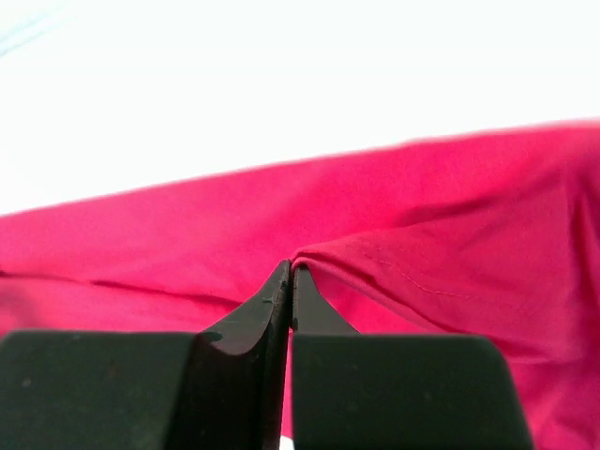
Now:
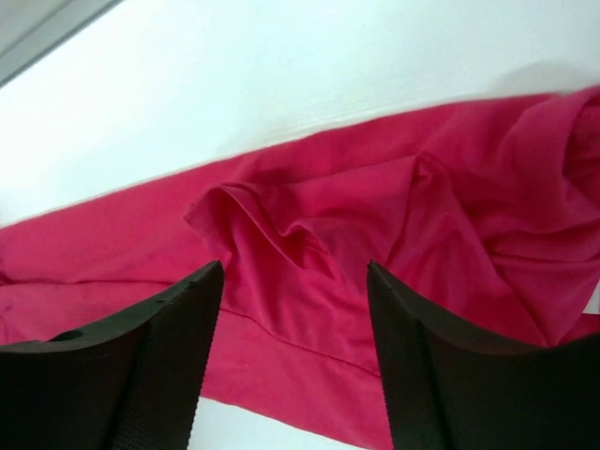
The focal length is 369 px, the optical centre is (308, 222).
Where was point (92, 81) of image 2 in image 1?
[135, 63]
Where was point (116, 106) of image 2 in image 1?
[162, 93]
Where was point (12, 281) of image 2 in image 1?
[8, 275]
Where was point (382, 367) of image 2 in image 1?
on the gripper
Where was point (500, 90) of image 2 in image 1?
out of view
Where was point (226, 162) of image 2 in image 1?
[291, 165]
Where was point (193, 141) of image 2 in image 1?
[253, 139]
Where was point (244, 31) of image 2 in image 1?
[331, 26]
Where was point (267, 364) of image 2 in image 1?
hidden
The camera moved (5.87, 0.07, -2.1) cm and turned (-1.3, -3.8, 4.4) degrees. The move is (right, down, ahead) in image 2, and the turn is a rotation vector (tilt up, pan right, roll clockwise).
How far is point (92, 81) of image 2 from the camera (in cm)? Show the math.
In image 1: (135, 63)
Lens distortion: small
Without the rotation = (135, 63) rotated by (1.3, 3.8, -4.4) degrees = (151, 70)
Shift in x = 151 - 92 = 59 px
Pixels from centre = 151 - 308 = -157 px
Depth = (focal length * move right - pixels from centre * move ahead) / shift = (369 * 5.87 - (-157) * (-2.1)) / 59 = (2166.03 - 329.7) / 59 = 1836.33 / 59 = 31.1 cm
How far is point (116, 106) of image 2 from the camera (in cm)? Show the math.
In image 1: (162, 93)
Lens distortion: small
Without the rotation = (162, 93) rotated by (1.3, 3.8, -4.4) degrees = (179, 97)
Shift in x = 179 - 116 = 63 px
Pixels from centre = 179 - 308 = -129 px
Depth = (focal length * move right - pixels from centre * move ahead) / shift = (369 * 5.87 - (-129) * (-2.1)) / 63 = (2166.03 - 270.9) / 63 = 1895.13 / 63 = 30.1 cm
